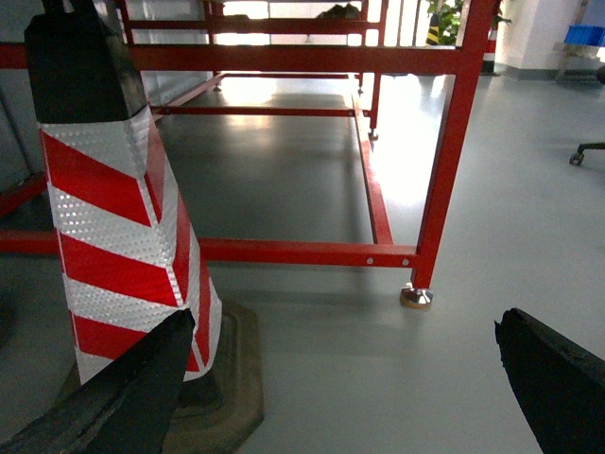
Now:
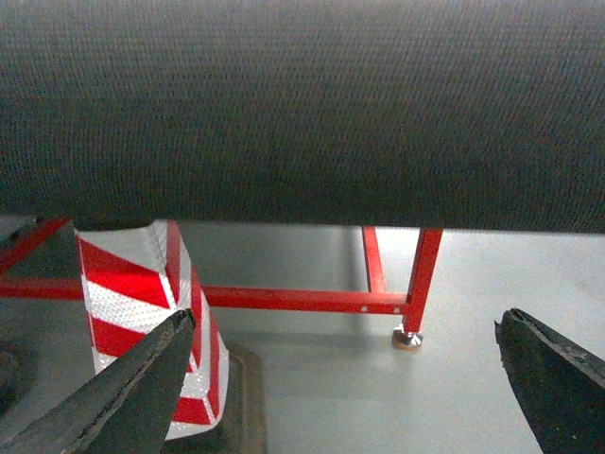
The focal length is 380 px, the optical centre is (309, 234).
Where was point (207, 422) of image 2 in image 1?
[195, 368]
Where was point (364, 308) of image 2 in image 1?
[370, 260]
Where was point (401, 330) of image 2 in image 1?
[409, 288]
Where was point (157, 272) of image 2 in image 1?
[135, 179]
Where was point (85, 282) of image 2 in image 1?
[51, 189]
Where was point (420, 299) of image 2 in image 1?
[430, 250]
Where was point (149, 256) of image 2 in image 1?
[126, 159]
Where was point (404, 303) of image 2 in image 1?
[413, 254]
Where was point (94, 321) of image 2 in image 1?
[63, 238]
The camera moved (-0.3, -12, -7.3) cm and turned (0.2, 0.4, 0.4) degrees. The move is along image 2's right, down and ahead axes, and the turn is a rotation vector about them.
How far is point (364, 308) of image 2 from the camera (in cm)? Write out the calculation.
Match in image 1: (370, 260)
Lens distortion: small
With the camera's turn undone = (370, 260) rotated by (-0.2, -0.4, -0.4) degrees = (367, 261)
Parallax in y = 261 - 308 = -47 px
Pixels from centre = 261 - 234 = 27 px
Depth = (focal length * move down - pixels from centre * move ahead) / parallax = (380 * (-12) - 27 * (-7.3)) / (-47) = (-4560 - (-197.1)) / (-47) = -4362.9 / (-47) = 92.8 cm
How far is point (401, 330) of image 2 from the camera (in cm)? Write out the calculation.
Match in image 1: (409, 288)
Lens distortion: small
With the camera's turn undone = (409, 288) rotated by (-0.2, -0.4, -0.4) degrees = (407, 289)
Parallax in y = 289 - 330 = -41 px
Pixels from centre = 289 - 234 = 55 px
Depth = (focal length * move down - pixels from centre * move ahead) / parallax = (380 * (-12) - 55 * (-7.3)) / (-41) = (-4560 - (-401.5)) / (-41) = -4158.5 / (-41) = 101.4 cm
